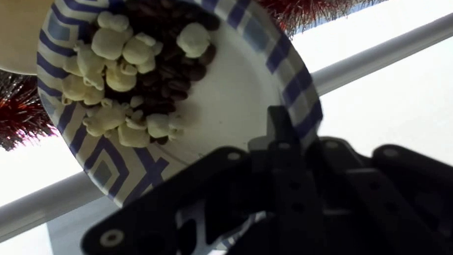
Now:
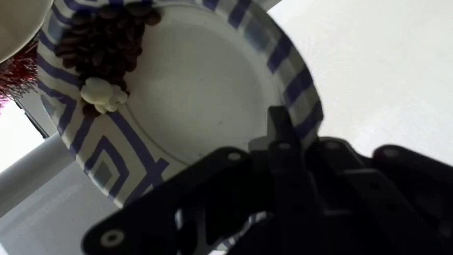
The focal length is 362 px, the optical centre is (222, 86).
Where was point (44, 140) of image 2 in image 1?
hidden
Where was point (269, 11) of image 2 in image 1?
[359, 80]
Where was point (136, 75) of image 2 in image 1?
[185, 103]
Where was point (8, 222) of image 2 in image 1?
[64, 224]
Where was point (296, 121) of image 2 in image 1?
on the gripper
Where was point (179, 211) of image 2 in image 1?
on the gripper
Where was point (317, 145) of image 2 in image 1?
on the gripper
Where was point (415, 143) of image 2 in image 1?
out of view
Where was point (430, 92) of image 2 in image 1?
out of view
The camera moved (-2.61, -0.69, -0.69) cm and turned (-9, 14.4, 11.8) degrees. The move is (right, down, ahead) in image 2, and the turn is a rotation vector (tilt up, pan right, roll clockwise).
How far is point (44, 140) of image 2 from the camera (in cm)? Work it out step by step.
Same point in image 1: hidden, so can't triangulate
Depth ~ 50.1 cm
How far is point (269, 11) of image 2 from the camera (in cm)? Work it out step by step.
Same point in image 1: (359, 80)
Lens distortion: small
With the camera's turn undone = (359, 80) rotated by (9, -14.4, -11.8) degrees = (255, 7)
Parallax in x = 255 - 269 = -14 px
Pixels from centre = 255 - 222 = 33 px
Depth = (focal length * move right - pixels from centre * move ahead) / parallax = (362 * (-2.61) - 33 * (-0.69)) / (-14) = (-944.82 - (-22.77)) / (-14) = -922.05 / (-14) = 65.9 cm
